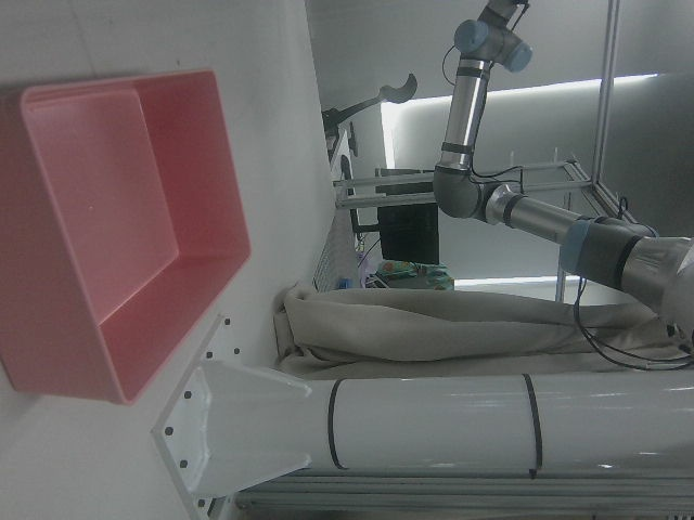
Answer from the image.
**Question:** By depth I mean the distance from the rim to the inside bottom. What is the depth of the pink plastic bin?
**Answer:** Approximately 9.7 centimetres

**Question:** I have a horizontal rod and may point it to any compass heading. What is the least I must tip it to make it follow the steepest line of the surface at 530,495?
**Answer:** Approximately 86°

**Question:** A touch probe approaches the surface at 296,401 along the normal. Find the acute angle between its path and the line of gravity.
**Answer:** Approximately 89°

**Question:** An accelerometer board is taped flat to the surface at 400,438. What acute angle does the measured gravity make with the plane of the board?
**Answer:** Approximately 2°

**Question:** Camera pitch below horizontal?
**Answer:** Approximately 9°

